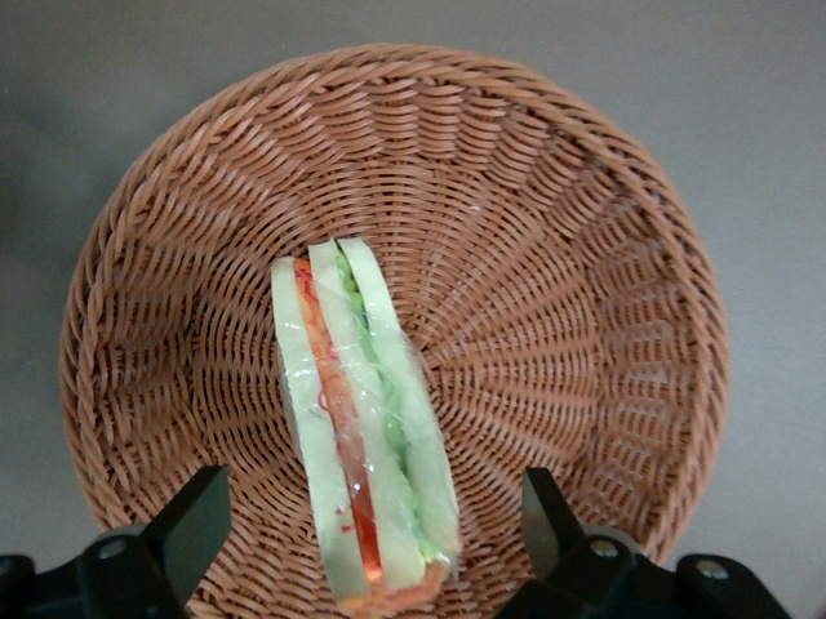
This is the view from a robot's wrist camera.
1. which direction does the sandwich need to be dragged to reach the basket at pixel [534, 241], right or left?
Right.
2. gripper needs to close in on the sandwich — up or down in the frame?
Up.
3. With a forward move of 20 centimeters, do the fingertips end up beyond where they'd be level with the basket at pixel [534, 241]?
Yes.
